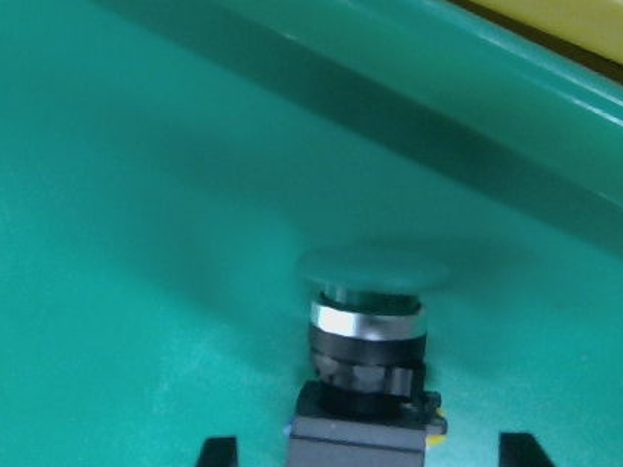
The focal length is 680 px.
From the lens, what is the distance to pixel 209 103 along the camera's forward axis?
194mm

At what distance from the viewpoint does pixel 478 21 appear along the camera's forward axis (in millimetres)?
159

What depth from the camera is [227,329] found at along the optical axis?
0.197m

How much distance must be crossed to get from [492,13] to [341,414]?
0.342 feet

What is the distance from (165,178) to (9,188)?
4.6 centimetres

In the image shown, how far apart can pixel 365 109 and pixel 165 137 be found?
5.7 centimetres

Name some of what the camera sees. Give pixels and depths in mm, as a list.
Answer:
- green tray (19, 165): 199 mm
- green button (365, 328): 165 mm

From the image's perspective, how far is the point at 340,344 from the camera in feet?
0.548

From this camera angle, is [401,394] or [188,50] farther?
[188,50]

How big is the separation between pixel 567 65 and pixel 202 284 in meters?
0.112

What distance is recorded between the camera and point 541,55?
0.159m

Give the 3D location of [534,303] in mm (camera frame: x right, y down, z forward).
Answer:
(61, 19, 189)

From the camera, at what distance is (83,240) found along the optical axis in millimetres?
199

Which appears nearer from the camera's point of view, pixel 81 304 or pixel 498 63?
pixel 498 63

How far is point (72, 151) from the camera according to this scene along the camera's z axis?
198mm

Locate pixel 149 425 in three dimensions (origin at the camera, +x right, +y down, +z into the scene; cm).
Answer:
(-4.7, 5.6, 19.9)

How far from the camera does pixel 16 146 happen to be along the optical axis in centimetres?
19.9
